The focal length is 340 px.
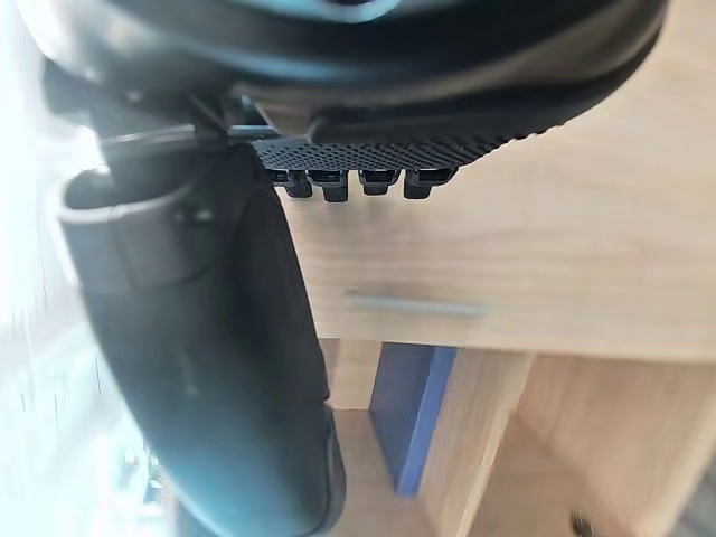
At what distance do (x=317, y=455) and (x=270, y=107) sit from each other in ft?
0.239

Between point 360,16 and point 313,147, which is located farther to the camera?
point 313,147

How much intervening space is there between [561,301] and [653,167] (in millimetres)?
113

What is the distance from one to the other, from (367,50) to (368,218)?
0.553 feet

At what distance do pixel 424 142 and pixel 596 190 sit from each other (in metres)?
0.225

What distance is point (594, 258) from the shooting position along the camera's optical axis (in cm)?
24.5

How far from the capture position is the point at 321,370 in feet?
0.261

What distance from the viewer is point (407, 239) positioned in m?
0.217

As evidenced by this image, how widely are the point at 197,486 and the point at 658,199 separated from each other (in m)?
0.317

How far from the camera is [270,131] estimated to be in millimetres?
61

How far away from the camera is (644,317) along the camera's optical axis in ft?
0.868

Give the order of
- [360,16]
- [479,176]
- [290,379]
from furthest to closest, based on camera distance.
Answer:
1. [479,176]
2. [290,379]
3. [360,16]

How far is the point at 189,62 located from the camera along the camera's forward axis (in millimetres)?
42

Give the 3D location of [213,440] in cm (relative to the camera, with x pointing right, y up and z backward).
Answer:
(-2.8, -3.1, -6.2)

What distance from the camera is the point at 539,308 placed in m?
0.246

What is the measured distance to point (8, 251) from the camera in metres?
0.189

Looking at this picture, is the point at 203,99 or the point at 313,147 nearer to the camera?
the point at 203,99

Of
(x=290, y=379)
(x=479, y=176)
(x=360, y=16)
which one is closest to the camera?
(x=360, y=16)

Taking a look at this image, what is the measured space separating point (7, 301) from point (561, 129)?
0.354 metres

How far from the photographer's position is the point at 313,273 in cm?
21.3

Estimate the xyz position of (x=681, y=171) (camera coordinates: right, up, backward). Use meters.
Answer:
(0.229, 0.072, -0.241)

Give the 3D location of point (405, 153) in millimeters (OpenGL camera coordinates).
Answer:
(9, 26, -73)

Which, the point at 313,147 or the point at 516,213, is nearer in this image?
the point at 313,147
